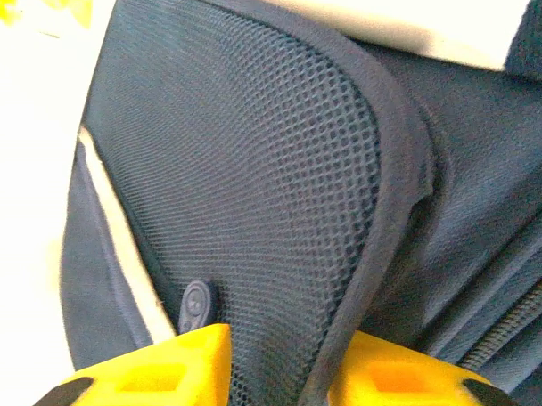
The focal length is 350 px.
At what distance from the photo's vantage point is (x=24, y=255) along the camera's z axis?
0.632m

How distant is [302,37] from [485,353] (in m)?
0.101

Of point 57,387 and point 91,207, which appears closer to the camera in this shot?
point 57,387

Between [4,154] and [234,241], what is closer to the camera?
[234,241]

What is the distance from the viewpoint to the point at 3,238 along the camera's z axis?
2.003ft

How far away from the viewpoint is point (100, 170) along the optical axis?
0.651ft

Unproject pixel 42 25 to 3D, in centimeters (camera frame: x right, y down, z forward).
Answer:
(-31.4, -24.4, 48.7)

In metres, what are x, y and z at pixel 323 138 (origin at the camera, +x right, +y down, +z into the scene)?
(0.013, -0.016, 0.085)

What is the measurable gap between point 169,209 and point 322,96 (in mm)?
83

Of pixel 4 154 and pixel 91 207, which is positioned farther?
pixel 4 154

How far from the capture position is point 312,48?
0.291ft

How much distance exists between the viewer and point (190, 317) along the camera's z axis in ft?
0.367

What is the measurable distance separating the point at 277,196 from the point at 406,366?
51 mm

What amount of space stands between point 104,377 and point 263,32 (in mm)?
96

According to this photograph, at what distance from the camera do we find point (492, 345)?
0.315 ft

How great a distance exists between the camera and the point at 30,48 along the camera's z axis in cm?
64.4

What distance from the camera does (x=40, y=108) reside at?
65.5 cm
